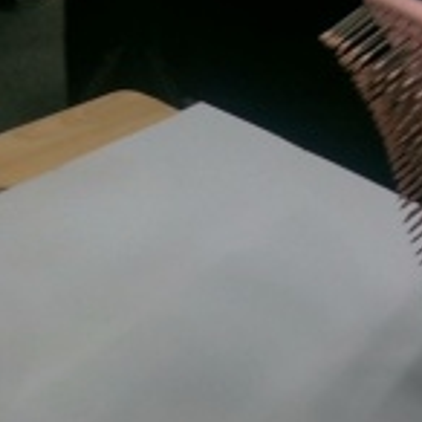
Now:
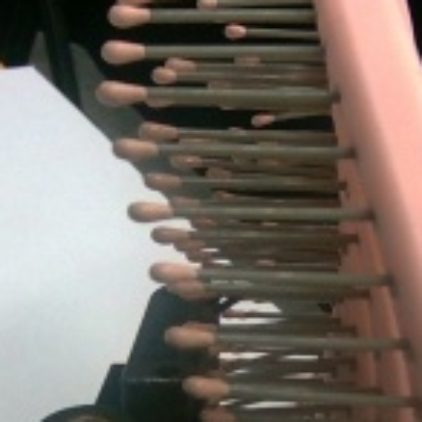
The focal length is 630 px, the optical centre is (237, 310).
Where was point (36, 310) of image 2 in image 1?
[271, 246]
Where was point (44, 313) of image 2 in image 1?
[276, 247]
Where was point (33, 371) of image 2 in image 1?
[284, 279]
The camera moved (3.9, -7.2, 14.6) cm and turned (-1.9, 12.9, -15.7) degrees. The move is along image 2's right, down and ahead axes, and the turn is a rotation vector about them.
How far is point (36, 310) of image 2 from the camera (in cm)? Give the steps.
Same point in image 1: (271, 246)
Lens distortion: small
Corrected for the turn = (271, 246) rotated by (1.9, -12.9, 15.7) degrees = (149, 216)
Parallax in x = 149 - 36 = 113 px
Pixels from centre = 149 - 237 = -88 px
Depth = (focal length * move right - pixels from centre * move ahead) / parallax = (630 * 3.9 - (-88) * 14.6) / 113 = (2457 - (-1284.8)) / 113 = 3741.8 / 113 = 33.1 cm
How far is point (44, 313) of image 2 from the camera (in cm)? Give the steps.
Same point in image 1: (276, 247)
Lens distortion: small
Corrected for the turn = (276, 247) rotated by (1.9, -12.9, 15.7) degrees = (154, 219)
Parallax in x = 154 - 44 = 110 px
Pixels from centre = 154 - 237 = -83 px
Depth = (focal length * move right - pixels from centre * move ahead) / parallax = (630 * 3.9 - (-83) * 14.6) / 110 = (2457 - (-1211.8)) / 110 = 3668.8 / 110 = 33.4 cm
